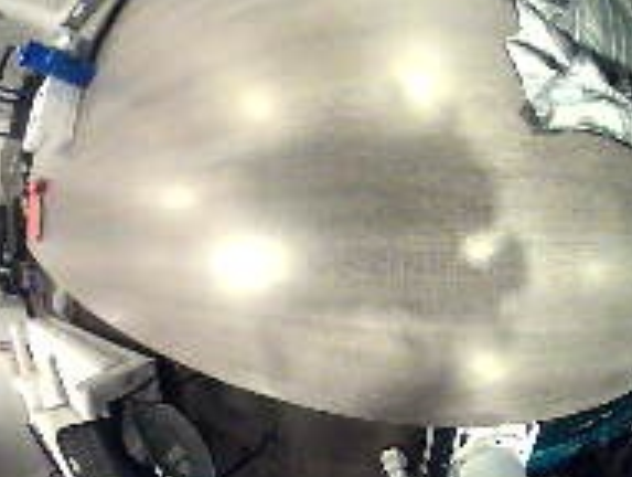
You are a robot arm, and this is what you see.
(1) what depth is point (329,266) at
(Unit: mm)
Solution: That's 231 mm.
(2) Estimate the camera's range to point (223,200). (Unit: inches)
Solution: It's roughly 10.5 in from the lens.
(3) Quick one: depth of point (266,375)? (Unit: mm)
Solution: The camera is 246 mm from point (266,375).
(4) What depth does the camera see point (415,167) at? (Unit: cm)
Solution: Approximately 21.2 cm.
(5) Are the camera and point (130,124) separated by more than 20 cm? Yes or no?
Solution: Yes.
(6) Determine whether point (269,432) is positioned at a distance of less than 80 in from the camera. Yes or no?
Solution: Yes.
